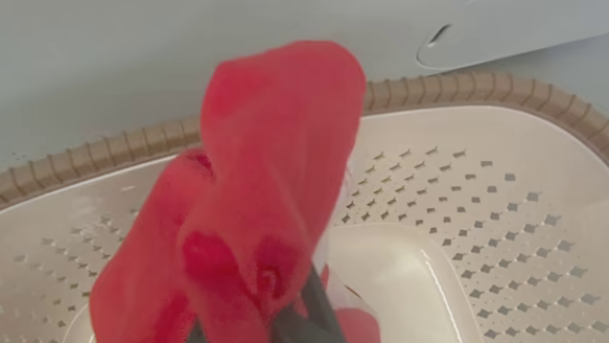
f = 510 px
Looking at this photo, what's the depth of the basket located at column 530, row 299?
Estimated at 29.7 cm.
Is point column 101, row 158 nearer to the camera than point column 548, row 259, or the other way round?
Point column 101, row 158 is closest.
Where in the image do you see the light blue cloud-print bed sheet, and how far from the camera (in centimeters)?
I can't see the light blue cloud-print bed sheet here.
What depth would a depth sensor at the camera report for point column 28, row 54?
20.2 cm, roughly.
